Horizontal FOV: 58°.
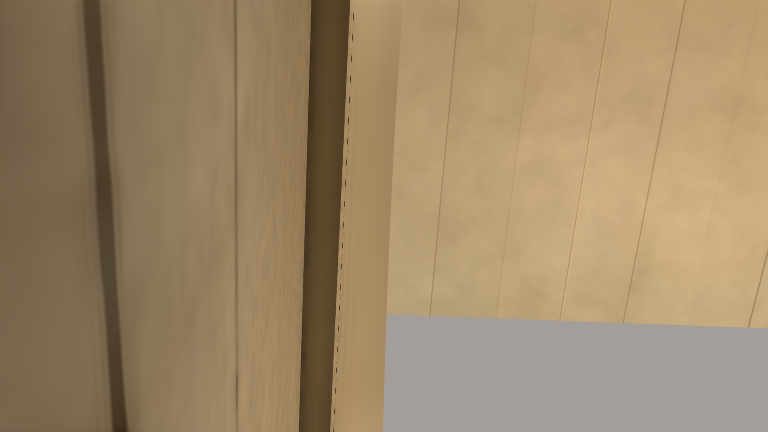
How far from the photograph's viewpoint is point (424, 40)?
2.554 meters

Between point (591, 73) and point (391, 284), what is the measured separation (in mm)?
1148

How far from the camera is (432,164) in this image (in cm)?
270.7

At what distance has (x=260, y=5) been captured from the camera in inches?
24.05

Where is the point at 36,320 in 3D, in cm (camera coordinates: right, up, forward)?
(-9.2, -2.8, 18.2)

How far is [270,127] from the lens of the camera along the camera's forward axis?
2.432 feet

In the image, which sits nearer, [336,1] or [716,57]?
[336,1]

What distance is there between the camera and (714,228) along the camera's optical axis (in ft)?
9.349

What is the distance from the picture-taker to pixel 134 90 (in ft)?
0.844

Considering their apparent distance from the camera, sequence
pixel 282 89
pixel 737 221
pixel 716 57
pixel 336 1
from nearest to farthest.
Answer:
pixel 282 89 → pixel 336 1 → pixel 716 57 → pixel 737 221

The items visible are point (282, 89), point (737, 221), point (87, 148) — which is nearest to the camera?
point (87, 148)

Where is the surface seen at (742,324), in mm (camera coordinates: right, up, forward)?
(1562, -473, 3000)

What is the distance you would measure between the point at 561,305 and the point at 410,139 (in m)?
0.976

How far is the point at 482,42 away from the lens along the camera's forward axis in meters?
2.566

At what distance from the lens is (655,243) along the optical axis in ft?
9.379

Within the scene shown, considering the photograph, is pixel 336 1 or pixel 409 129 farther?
pixel 409 129

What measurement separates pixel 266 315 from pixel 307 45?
72.4cm

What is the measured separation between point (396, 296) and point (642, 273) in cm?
104.1

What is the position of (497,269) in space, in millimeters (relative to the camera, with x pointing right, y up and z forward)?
(472, -222, 2863)

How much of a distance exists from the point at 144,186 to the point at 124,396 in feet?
0.268

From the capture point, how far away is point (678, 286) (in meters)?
2.927

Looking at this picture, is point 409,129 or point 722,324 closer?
point 409,129

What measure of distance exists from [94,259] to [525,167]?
8.521ft
